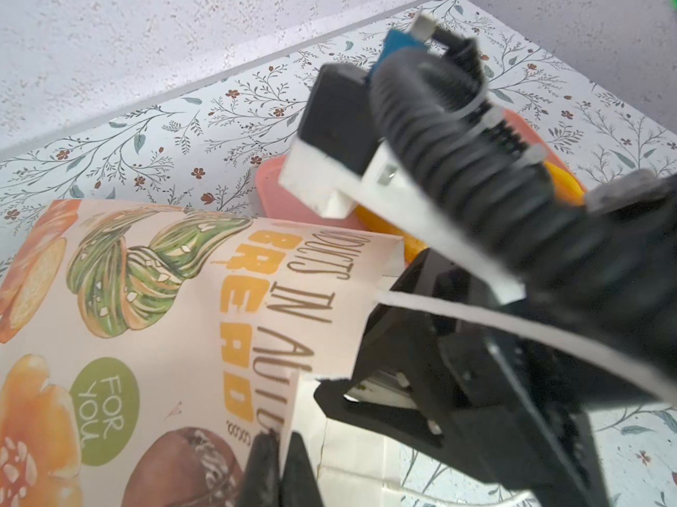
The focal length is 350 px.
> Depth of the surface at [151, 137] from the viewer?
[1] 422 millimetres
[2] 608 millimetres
[1] 422 millimetres
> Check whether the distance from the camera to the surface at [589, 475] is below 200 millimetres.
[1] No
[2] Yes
[2] Yes
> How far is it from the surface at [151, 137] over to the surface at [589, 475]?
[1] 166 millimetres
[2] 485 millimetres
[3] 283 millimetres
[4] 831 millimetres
[2] 485 millimetres
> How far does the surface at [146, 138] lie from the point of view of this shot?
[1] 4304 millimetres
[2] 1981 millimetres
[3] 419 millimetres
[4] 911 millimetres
[3] 419 millimetres
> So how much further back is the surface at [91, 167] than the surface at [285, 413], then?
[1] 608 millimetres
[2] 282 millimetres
[2] 282 millimetres
